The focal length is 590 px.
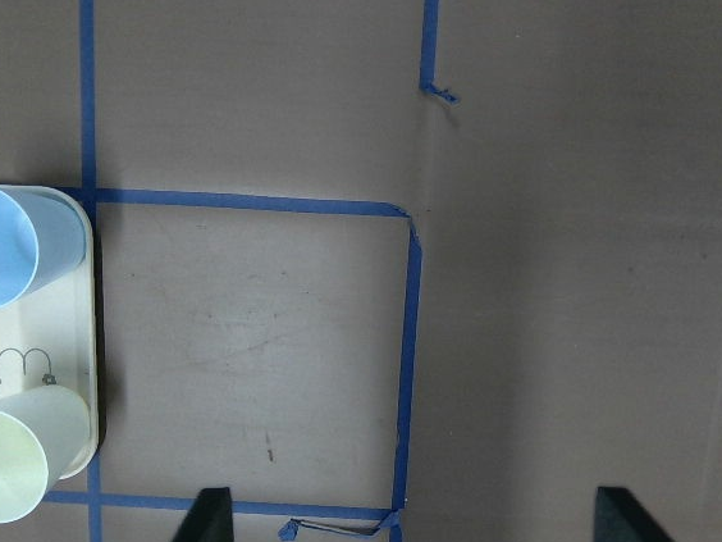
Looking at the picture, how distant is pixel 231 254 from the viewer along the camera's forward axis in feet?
1.45

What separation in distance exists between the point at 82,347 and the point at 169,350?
66 millimetres

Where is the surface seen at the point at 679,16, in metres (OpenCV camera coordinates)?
(0.220, -0.176, 0.409)

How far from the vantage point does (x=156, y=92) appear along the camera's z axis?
0.43 m

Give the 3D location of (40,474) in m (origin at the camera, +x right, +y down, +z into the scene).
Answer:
(-0.252, 0.160, 0.468)

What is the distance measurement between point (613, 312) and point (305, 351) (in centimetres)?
23.2

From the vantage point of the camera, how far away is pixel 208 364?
0.45 metres

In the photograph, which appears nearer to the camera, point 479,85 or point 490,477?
point 479,85

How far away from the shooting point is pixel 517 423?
1.478 ft

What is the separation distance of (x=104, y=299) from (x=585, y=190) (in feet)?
1.19

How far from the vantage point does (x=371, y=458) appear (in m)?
0.46

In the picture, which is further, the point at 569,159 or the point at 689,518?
the point at 689,518

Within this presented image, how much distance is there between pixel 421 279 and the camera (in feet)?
1.44

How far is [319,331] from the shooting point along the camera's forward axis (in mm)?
446

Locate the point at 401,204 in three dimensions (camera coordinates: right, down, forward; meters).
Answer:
(0.029, -0.048, 0.431)

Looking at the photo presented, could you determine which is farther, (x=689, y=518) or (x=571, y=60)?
(x=689, y=518)

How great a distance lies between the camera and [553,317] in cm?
43.9

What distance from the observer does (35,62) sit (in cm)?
42.8

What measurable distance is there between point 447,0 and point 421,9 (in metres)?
0.02

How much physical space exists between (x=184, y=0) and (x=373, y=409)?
0.32 metres

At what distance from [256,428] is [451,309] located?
0.18 m
